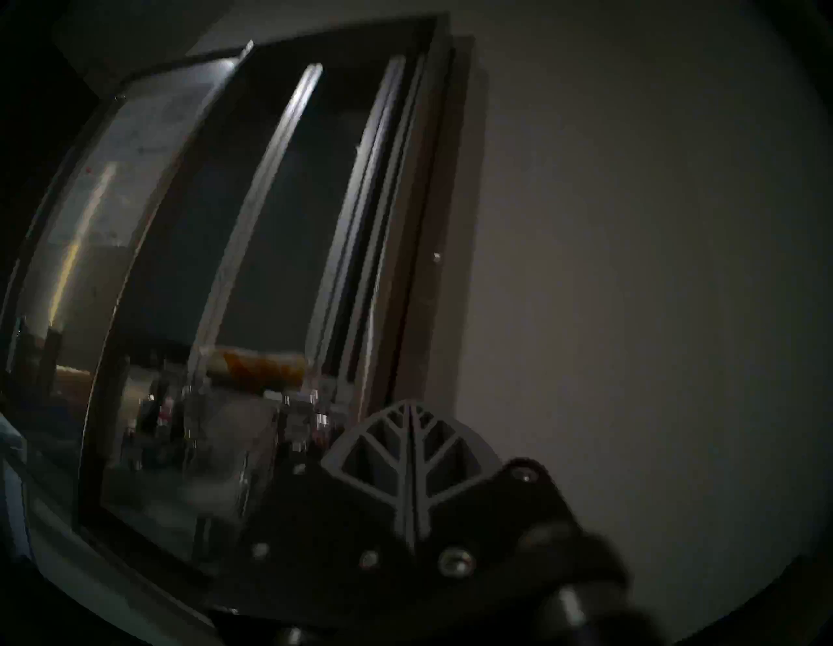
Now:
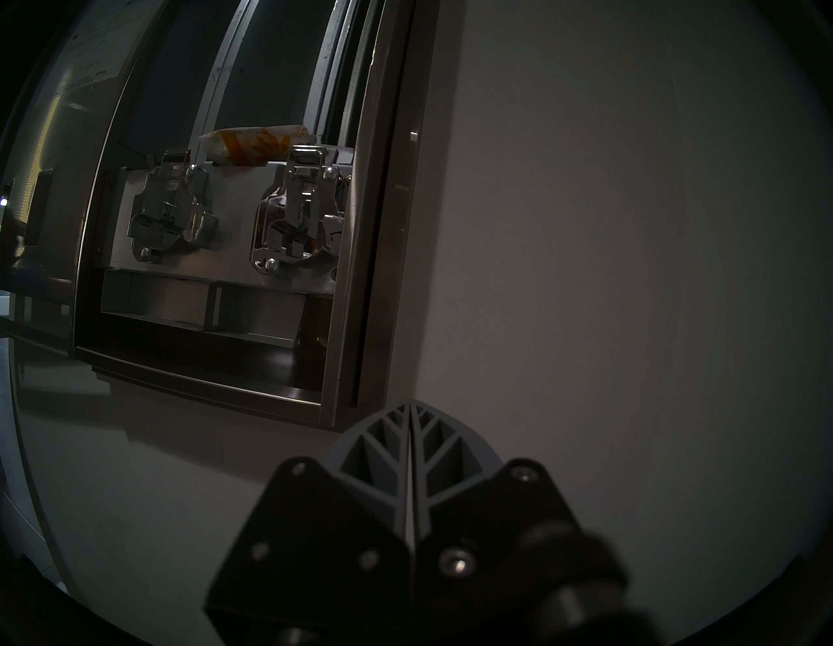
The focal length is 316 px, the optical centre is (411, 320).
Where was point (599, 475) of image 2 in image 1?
out of view
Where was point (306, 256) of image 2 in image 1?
hidden
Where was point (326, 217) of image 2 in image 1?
hidden
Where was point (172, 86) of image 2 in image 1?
[180, 276]
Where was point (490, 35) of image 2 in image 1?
[502, 236]
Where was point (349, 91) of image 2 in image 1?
[354, 314]
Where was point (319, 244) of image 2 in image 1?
hidden
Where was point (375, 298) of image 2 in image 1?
hidden
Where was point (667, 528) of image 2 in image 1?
out of view
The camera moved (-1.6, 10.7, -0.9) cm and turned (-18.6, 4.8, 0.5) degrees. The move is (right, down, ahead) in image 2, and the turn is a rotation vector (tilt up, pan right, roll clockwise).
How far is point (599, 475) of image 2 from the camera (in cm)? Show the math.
Same point in image 1: out of view, so can't triangulate
Depth ≈ 25.9 cm
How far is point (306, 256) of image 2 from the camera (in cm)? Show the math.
Same point in image 1: hidden, so can't triangulate
Depth ≈ 22.6 cm
